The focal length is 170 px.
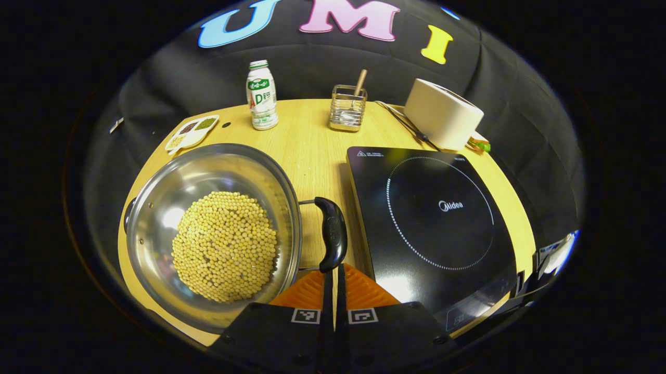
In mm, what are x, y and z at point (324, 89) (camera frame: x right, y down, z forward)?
(-33, -442, 531)

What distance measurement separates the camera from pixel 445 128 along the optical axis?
0.970ft

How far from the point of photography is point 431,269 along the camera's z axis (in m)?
0.137

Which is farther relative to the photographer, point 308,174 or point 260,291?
point 308,174

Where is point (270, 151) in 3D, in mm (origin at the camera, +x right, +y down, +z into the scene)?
(-126, -88, 308)

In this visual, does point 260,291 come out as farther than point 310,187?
No

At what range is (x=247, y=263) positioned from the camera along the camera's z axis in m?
0.169

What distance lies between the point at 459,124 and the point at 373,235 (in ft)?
1.129

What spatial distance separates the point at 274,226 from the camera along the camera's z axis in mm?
203

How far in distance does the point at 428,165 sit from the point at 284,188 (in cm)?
21.7

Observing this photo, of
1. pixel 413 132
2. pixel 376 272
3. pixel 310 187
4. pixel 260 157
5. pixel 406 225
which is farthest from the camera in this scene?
pixel 413 132

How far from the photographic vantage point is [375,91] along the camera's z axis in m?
0.556

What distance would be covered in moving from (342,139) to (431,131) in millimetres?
228

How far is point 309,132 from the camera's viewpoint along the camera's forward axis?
35.9 cm

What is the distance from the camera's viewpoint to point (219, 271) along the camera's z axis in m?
0.152

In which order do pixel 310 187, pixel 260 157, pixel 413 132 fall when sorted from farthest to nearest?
pixel 413 132 → pixel 310 187 → pixel 260 157

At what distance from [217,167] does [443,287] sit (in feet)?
1.162

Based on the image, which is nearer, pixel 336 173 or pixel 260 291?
pixel 260 291

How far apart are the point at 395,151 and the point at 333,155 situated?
4.66 inches

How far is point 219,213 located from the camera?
202mm

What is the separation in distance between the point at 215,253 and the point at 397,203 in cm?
24.8

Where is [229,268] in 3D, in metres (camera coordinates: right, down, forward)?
(-0.132, 0.114, 0.158)

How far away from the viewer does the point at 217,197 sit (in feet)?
0.703
